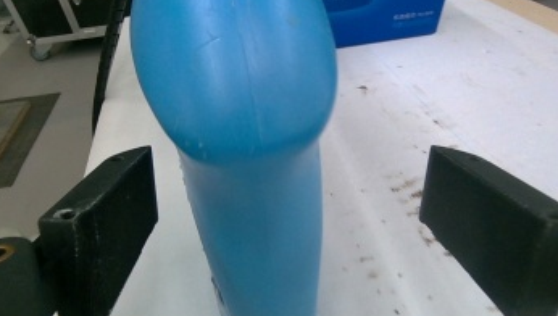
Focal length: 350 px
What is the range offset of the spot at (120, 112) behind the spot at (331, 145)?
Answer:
4.8 cm
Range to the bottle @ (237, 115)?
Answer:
7.0 cm
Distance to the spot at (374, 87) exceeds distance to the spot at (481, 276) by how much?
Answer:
26.1 cm
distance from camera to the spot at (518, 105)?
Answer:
31.4 cm
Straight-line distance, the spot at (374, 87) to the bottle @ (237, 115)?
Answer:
29.7 cm
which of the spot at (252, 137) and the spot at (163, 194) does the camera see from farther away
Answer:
the spot at (163, 194)
